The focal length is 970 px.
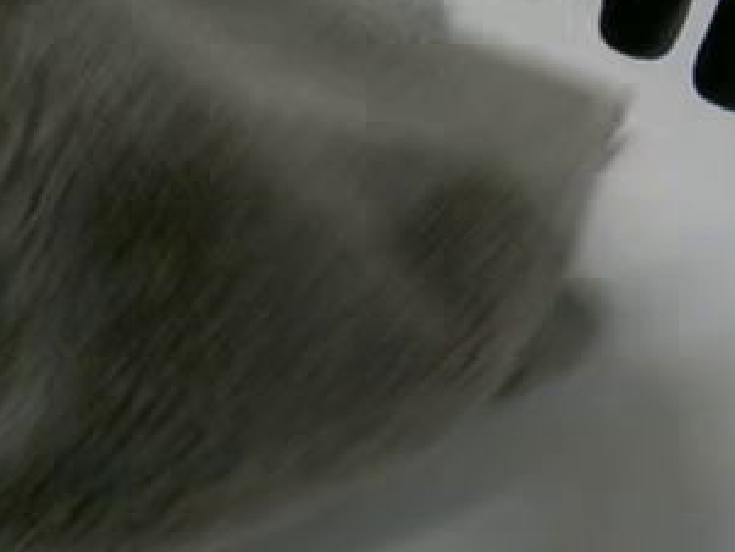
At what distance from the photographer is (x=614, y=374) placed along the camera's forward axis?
303 millimetres

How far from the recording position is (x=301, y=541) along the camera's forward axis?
0.257 metres

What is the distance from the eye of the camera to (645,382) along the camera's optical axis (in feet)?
0.989

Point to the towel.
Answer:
(223, 294)

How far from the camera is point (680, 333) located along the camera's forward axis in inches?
12.40

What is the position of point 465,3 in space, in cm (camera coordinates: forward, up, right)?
(45.3, 12.7, 4.5)

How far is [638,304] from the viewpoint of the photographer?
12.66 inches

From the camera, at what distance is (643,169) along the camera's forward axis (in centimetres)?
36.7

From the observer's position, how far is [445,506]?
0.268 meters

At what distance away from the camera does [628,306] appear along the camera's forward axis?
1.054 ft
